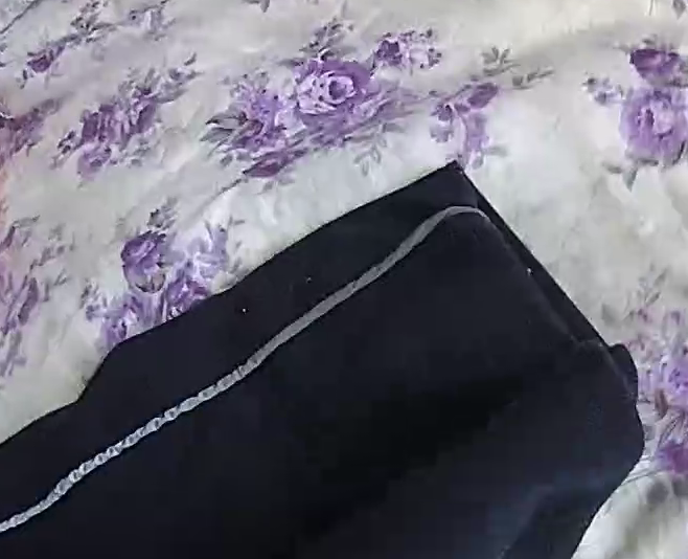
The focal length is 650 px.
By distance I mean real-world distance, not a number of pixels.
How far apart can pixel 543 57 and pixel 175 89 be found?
0.439ft

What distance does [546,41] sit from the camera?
0.19 meters

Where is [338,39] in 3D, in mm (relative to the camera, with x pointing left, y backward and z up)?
(3, -217, 85)

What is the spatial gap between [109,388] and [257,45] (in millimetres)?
136

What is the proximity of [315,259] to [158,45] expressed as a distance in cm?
14.5

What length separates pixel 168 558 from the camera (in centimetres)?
14.3

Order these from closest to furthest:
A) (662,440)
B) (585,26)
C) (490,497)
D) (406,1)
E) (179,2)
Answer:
(490,497) < (662,440) < (585,26) < (406,1) < (179,2)

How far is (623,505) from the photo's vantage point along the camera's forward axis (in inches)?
4.63

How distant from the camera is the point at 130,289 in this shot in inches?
7.53

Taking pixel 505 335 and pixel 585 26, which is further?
pixel 585 26

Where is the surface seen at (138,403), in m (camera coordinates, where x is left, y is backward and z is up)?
(0.055, -0.162, -0.031)

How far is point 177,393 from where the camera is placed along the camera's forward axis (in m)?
0.16

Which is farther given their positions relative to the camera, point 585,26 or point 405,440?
point 585,26

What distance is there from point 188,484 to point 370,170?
98 millimetres

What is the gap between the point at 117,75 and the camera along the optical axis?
25.5 cm

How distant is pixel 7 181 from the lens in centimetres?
26.0

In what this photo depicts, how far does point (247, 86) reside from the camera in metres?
0.22

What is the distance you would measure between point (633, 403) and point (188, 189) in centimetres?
14.8

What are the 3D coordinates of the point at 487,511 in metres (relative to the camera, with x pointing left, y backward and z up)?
(-0.024, -0.099, -0.038)

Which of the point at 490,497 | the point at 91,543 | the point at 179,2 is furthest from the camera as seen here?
the point at 179,2

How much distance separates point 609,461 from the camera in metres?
0.11

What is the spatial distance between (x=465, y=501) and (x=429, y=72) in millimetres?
139

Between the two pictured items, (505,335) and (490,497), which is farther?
(505,335)
